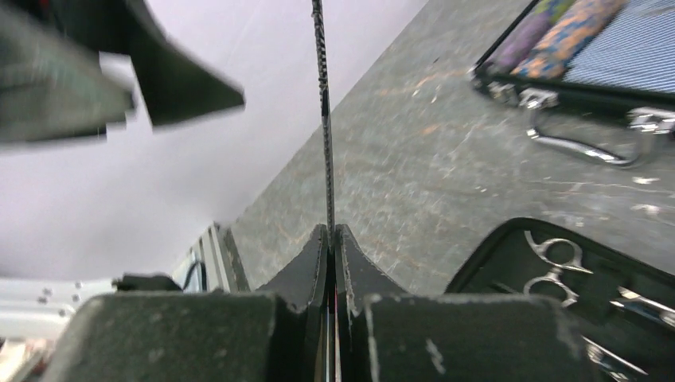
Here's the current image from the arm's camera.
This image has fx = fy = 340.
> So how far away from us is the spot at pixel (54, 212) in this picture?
From the lens, the spot at pixel (54, 212) is about 60.7cm away.
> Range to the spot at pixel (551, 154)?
The depth at the spot at pixel (551, 154) is 30.9cm.
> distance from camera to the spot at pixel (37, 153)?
Measured from the camera, the spot at pixel (37, 153) is 56.7cm away.
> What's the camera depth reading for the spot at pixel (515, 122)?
As far as I can tell, the spot at pixel (515, 122) is 35.5cm from the camera.
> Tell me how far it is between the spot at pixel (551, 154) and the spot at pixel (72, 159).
distance from the spot at pixel (551, 154) to the spot at pixel (72, 159) is roughly 71.0cm
